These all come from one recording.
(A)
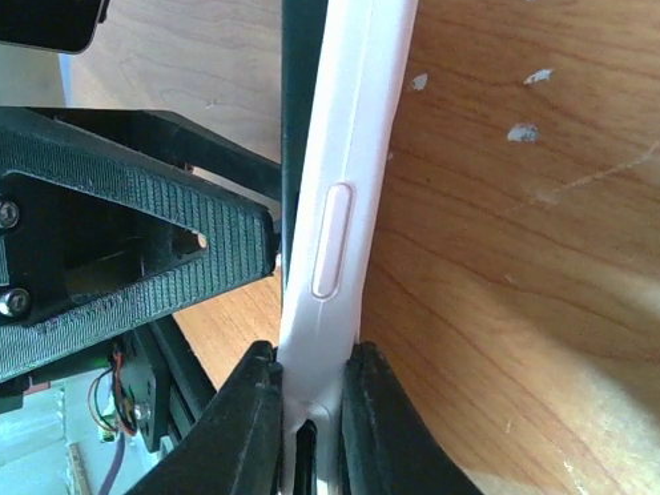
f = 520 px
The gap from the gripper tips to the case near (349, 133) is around 4.5 centimetres.
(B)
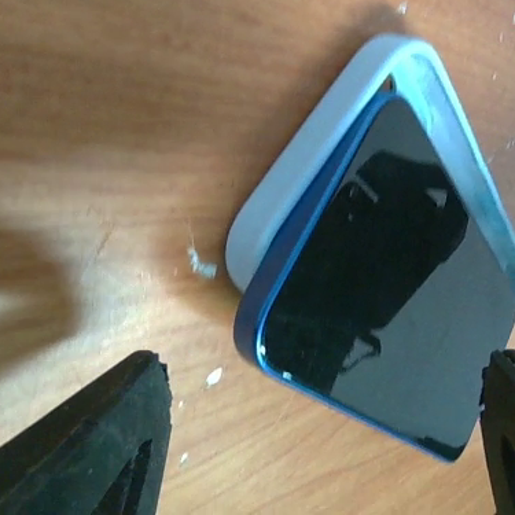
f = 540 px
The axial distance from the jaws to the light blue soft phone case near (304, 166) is 3.6 centimetres.
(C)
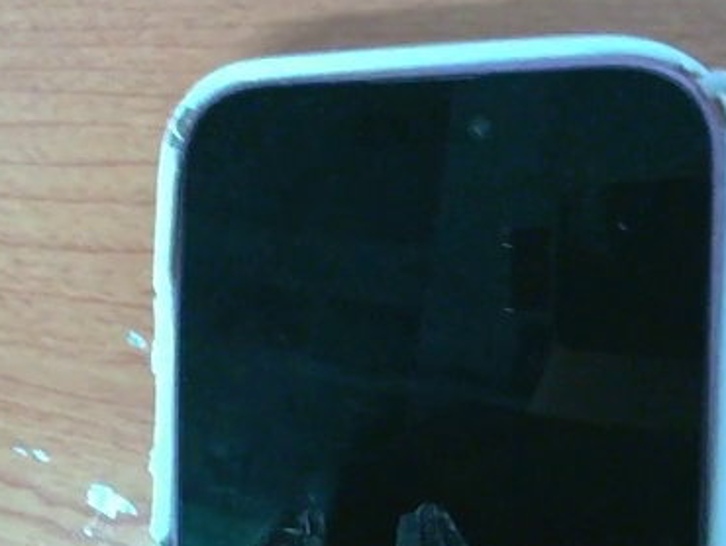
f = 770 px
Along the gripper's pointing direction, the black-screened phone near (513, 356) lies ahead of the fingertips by 0.8 centimetres.
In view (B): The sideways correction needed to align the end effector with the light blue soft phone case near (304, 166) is 0.5 centimetres left.
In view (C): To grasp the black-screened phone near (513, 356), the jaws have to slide right.
